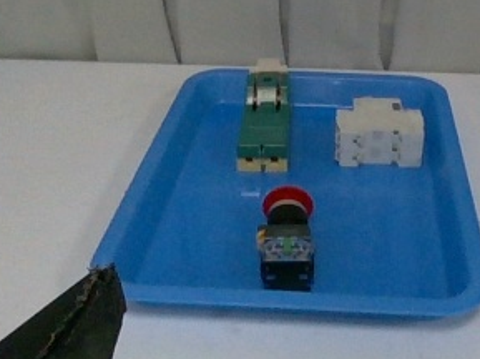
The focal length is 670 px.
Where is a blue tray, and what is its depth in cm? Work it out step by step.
Pixel: (396, 230)
Endpoints: (132, 183), (472, 200)
Apparent size = √((472 − 132)² + (200 − 183)²) = 340 px
Real size ≈ 26.3 cm
Depth = focal length × real size ÷ apparent size = 670 × 26.3 ÷ 340 = 51.8 cm
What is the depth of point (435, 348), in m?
0.424
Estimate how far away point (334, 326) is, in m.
0.438
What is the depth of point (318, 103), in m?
0.698
